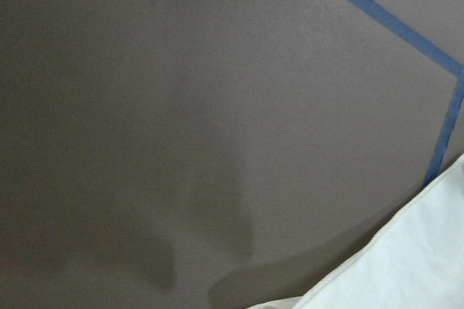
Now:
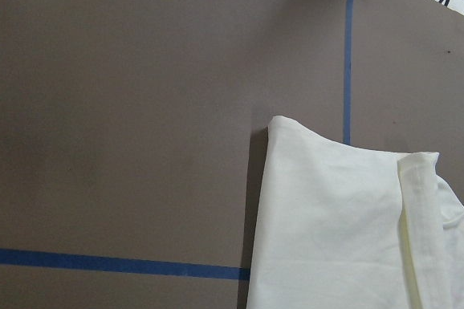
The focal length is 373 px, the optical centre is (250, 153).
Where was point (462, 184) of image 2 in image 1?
out of view
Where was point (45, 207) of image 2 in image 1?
out of view
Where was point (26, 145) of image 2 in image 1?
out of view
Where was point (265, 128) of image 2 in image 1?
out of view
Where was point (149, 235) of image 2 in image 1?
out of view
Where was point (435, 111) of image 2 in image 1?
out of view
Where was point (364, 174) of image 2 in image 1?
out of view
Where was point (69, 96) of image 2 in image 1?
out of view
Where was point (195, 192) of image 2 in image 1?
out of view
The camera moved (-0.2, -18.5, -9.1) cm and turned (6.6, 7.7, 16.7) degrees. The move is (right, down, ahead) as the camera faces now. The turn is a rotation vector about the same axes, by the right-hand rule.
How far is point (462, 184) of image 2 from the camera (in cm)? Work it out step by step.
Match in image 1: out of view, so can't triangulate
Estimated depth ≈ 48.6 cm
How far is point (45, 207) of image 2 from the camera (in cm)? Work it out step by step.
Match in image 1: out of view, so can't triangulate
Estimated depth ≈ 26.4 cm
